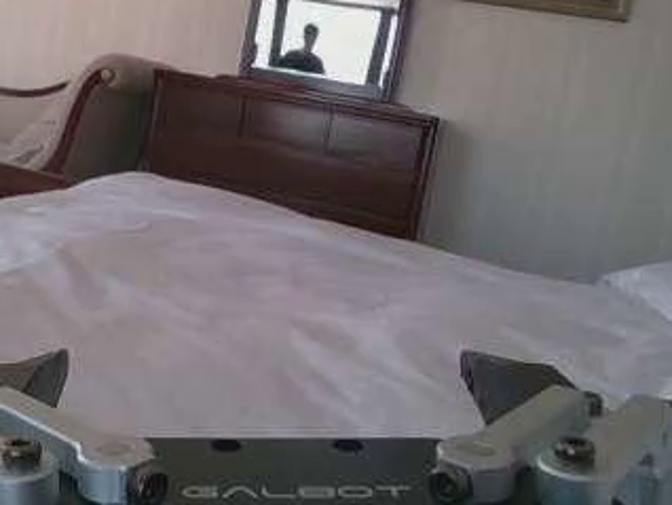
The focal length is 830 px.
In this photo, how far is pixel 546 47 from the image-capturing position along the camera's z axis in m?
3.513

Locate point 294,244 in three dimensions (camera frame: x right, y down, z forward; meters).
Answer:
(-0.067, -0.015, 1.320)

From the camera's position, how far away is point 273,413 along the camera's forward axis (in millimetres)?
687

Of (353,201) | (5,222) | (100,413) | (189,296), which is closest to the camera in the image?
(100,413)

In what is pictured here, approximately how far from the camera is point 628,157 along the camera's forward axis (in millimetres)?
3527

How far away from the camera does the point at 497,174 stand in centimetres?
362.2

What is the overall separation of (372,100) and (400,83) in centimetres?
16.1

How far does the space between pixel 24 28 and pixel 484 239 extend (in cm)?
242.4

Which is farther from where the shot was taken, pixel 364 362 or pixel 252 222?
pixel 252 222

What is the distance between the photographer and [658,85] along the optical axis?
11.369 ft

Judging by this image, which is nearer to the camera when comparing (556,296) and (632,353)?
(632,353)

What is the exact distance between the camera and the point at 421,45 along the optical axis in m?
3.595

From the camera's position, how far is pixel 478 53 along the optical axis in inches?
140.25

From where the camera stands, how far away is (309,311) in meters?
0.982

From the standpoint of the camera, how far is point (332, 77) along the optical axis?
3.647m

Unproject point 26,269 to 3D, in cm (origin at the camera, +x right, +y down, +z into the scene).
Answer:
(-34.5, 2.0, 89.5)

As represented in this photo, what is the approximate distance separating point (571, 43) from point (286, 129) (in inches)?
49.11

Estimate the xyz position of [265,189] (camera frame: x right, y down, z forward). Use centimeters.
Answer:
(-28.4, -25.5, 329.3)

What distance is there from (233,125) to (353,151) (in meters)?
0.495

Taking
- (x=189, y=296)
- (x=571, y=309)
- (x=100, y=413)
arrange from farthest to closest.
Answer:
(x=571, y=309) → (x=189, y=296) → (x=100, y=413)

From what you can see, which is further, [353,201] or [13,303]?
[353,201]

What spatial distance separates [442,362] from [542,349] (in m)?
0.167

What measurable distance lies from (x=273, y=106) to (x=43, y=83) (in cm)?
139.6
